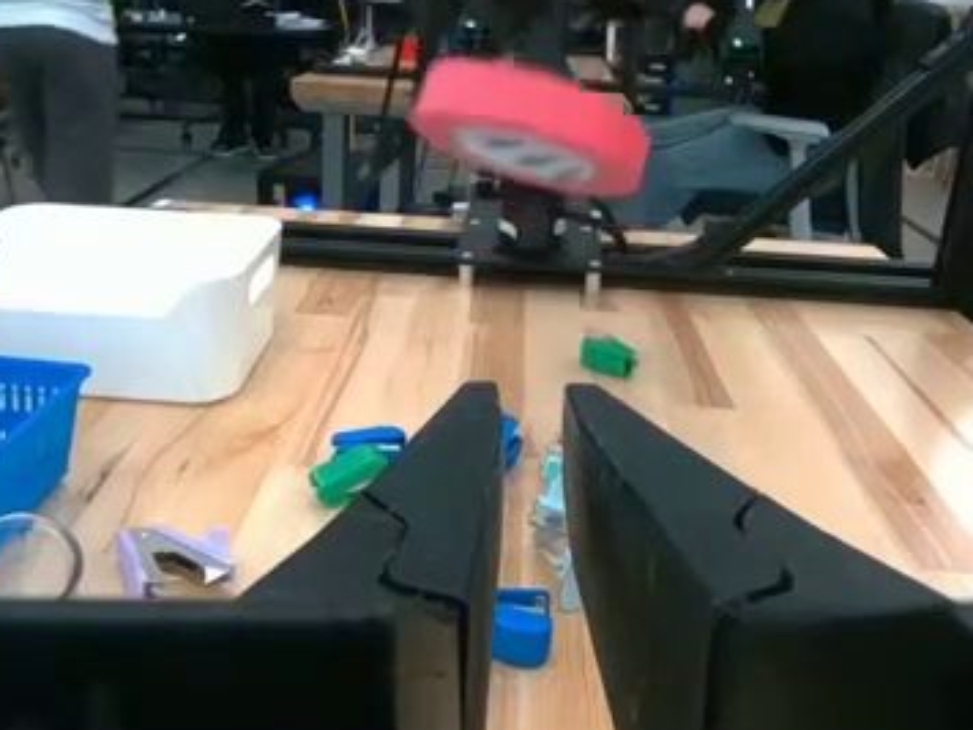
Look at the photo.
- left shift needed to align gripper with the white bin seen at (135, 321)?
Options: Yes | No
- Yes
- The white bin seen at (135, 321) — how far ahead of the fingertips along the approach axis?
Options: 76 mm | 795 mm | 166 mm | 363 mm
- 363 mm
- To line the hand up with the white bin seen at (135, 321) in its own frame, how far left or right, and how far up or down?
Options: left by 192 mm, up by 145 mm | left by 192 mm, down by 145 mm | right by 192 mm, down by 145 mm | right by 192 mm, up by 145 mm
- left by 192 mm, down by 145 mm
